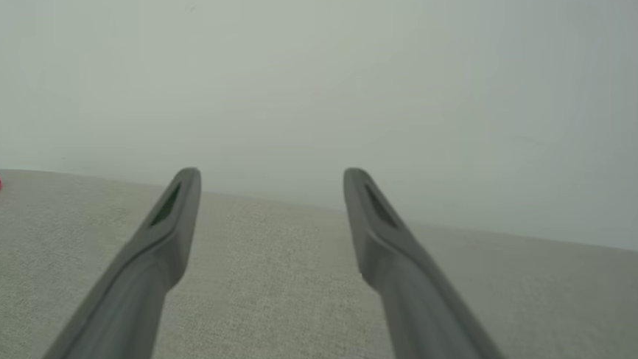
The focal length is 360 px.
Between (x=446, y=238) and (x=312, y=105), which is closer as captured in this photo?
(x=446, y=238)

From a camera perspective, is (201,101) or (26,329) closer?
(26,329)

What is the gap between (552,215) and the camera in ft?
2.042

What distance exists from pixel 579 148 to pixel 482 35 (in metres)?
0.223

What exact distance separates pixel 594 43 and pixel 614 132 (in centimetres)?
13.2

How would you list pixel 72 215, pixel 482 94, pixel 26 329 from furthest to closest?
pixel 482 94 > pixel 72 215 > pixel 26 329

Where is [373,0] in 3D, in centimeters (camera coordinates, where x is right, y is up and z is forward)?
(8.1, 26.9, 53.9)

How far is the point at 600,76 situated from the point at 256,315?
563mm

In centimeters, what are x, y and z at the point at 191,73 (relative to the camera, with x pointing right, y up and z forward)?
(-23.4, 19.5, 62.4)

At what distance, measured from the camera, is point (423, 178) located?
0.633 meters

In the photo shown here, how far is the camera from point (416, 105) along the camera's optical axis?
1.931 ft

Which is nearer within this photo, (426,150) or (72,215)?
(72,215)

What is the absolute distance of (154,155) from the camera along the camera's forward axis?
70.3 cm

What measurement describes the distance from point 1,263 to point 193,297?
0.207m

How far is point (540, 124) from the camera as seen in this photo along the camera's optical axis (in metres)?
0.574

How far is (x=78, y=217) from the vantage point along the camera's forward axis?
0.405m

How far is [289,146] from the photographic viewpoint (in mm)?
649

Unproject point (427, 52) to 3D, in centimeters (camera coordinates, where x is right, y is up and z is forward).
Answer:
(16.1, 19.1, 55.7)

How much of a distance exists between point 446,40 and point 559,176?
27.3cm

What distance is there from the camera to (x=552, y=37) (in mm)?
528

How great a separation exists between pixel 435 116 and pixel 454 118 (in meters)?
0.028

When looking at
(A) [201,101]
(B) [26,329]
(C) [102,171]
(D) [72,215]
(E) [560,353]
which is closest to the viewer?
(B) [26,329]

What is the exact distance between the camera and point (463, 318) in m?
0.070
